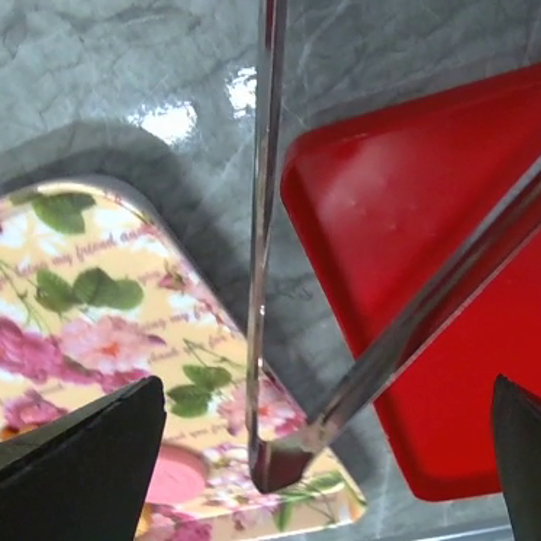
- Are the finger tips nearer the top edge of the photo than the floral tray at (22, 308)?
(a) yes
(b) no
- b
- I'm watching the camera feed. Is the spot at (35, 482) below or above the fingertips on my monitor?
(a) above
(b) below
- b
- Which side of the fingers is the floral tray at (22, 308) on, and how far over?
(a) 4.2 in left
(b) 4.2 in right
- a
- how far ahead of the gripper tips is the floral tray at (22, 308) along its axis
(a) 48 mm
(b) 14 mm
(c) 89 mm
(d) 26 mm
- a
